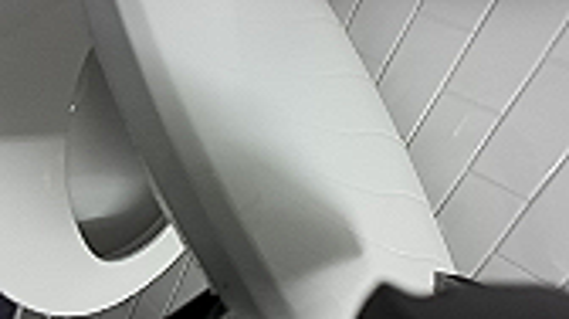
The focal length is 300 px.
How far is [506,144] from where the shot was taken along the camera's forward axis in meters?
0.38

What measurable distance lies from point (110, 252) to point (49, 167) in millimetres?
153

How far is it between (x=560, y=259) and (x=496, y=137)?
0.16m

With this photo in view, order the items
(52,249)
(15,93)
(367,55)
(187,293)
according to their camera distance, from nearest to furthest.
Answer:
(15,93)
(52,249)
(367,55)
(187,293)

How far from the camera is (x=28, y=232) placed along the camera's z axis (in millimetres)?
243

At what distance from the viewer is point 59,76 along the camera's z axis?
8.29 inches

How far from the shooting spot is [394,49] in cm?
44.2

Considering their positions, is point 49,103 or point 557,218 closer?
point 49,103

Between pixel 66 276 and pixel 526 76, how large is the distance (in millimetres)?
560

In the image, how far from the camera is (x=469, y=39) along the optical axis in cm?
39.9

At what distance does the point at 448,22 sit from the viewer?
410 millimetres

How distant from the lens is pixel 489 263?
39.1 cm

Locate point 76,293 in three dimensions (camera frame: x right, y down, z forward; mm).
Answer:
(-203, 126, 300)

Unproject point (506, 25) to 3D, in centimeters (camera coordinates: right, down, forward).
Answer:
(28.8, -18.0, 38.2)

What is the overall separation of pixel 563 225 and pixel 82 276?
540 millimetres

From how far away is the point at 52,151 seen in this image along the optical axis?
0.23 m

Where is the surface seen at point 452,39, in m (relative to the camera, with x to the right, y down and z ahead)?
(0.232, -0.173, 0.407)

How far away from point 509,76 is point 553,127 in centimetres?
8.0

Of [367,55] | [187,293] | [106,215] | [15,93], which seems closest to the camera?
[15,93]

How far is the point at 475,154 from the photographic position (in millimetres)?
393

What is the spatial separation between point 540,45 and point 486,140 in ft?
0.42

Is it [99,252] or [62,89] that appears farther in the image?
[99,252]

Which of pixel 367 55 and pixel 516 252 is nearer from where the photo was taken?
pixel 516 252
